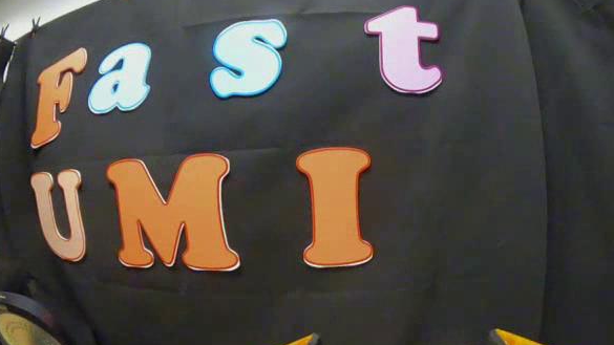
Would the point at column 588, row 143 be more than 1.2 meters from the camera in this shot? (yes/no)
No
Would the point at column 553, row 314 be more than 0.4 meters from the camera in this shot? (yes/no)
Yes
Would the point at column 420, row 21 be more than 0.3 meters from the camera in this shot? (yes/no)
Yes
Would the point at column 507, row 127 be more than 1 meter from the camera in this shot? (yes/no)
No
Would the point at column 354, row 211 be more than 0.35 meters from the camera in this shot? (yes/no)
Yes
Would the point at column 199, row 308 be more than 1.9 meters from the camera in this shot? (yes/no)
No
